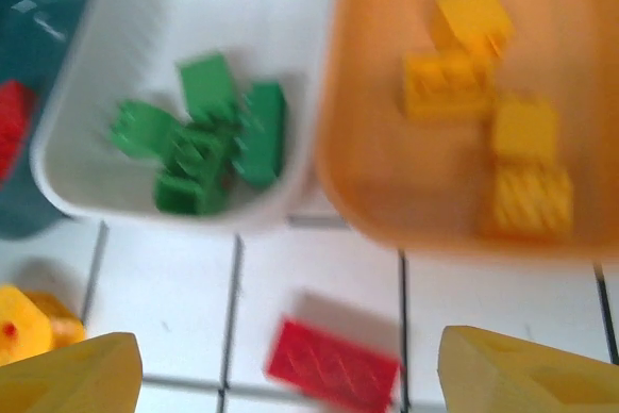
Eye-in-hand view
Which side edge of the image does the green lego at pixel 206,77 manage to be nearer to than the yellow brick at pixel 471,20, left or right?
left
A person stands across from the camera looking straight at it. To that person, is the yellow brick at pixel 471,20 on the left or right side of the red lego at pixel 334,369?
left
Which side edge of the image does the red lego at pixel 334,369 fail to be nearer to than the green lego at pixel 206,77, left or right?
left
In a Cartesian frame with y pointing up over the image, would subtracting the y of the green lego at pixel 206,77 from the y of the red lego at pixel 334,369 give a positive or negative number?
negative
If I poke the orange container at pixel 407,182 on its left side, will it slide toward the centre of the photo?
no
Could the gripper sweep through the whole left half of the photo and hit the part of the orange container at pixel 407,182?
no
